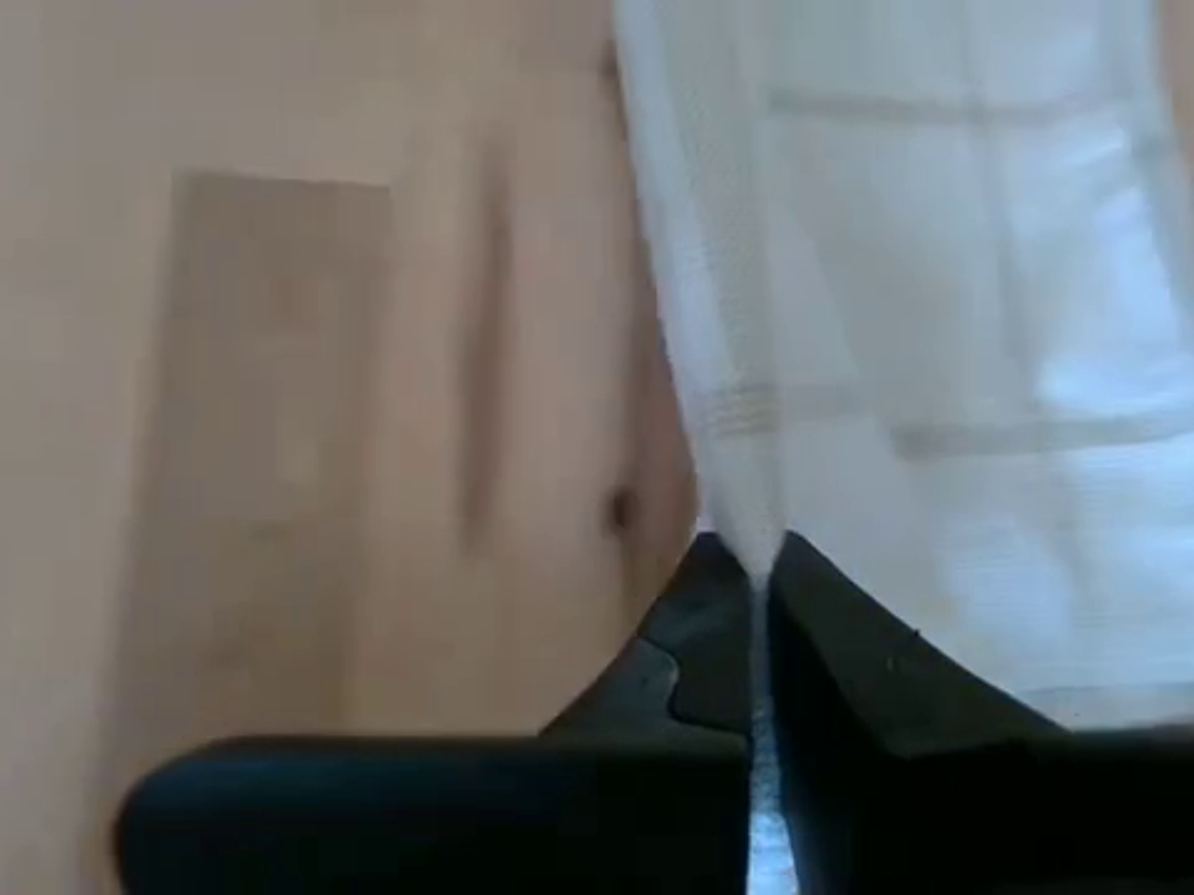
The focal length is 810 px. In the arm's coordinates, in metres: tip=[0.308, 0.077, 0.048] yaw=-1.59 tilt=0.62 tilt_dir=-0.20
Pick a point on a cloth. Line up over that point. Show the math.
Cloth: at (906, 157)
Going straight down, the gripper lands at: (688, 605)
Error right in the picture ≈ 0.048 m
Error up in the picture ≈ 0.101 m
Picture right, in the arm's axes = (cos(yaw), sin(yaw)) = (cos(-1.59), sin(-1.59)) = (-0.019, -1.000)
Picture up, in the arm's axes = (-sin(yaw), cos(yaw)) = (1.000, -0.019)
Move = error right × picture right + error up × picture up = 0.048 × (-0.019, -1.000) + 0.101 × (1.000, -0.019) = (0.100, -0.050) m
Goal = tip + move = (0.308, 0.077) + (0.100, -0.050) = (0.408, 0.027) m
Length of the move = √(0.100² + (-0.050)²) = 0.112 m
Already lined up (within 0.02 m)? 0.112 ≥ 0.02, so no
